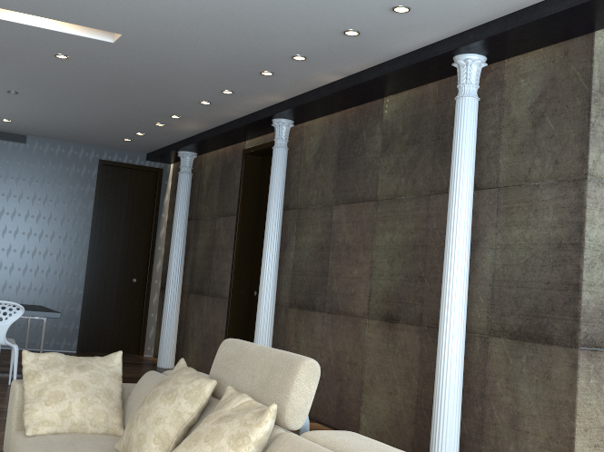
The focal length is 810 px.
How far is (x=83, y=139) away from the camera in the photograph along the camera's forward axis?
11.1 meters

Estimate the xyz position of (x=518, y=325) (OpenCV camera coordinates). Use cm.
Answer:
(138, 63, 529)

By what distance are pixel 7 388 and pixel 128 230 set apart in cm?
462

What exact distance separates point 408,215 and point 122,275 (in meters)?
6.43

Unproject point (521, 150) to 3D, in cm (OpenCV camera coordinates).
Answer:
(145, -51, 543)

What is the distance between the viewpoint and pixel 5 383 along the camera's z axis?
7839mm

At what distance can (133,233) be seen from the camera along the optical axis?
11.9 meters

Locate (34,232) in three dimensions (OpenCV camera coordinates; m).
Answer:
(-3.77, 0.10, 11.17)

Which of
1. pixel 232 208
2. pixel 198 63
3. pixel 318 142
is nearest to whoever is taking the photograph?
pixel 198 63

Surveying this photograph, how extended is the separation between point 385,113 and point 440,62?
1220 mm

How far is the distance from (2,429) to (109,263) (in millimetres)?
6176

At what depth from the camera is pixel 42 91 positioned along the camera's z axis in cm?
825

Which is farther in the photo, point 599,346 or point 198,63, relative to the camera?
point 198,63

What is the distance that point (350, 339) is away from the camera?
7077mm

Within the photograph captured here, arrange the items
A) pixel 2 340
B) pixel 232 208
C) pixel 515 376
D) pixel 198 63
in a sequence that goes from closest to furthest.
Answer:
1. pixel 515 376
2. pixel 198 63
3. pixel 2 340
4. pixel 232 208

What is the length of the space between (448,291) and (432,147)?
1.35m

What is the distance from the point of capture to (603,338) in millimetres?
4919

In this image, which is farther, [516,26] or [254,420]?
[516,26]

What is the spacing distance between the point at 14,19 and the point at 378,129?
3.14m

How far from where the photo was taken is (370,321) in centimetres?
683

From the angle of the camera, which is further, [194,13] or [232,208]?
[232,208]

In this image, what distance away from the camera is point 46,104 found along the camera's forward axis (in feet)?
29.3

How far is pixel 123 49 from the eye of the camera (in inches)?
254
